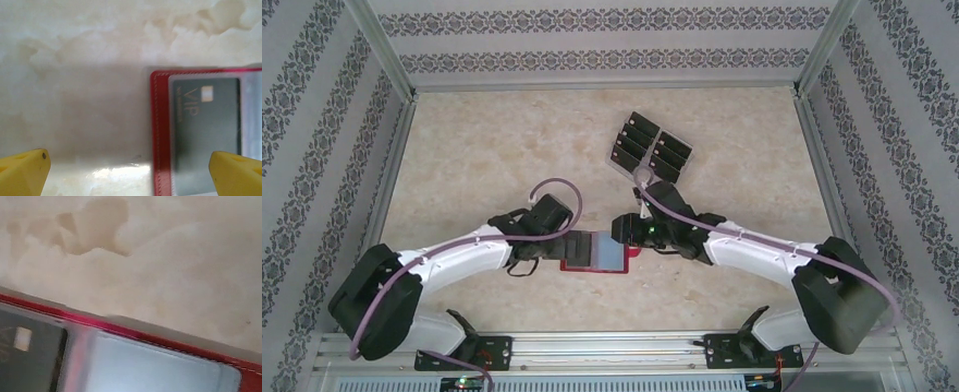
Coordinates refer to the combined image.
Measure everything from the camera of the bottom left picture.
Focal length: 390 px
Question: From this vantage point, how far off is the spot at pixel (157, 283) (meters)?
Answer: The depth is 0.168 m.

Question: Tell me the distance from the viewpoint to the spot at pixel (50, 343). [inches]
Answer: Estimated at 7.2 in.

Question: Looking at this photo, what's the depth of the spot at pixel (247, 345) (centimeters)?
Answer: Looks like 14.7 cm.

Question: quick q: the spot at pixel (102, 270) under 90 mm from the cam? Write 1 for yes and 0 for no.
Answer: 0

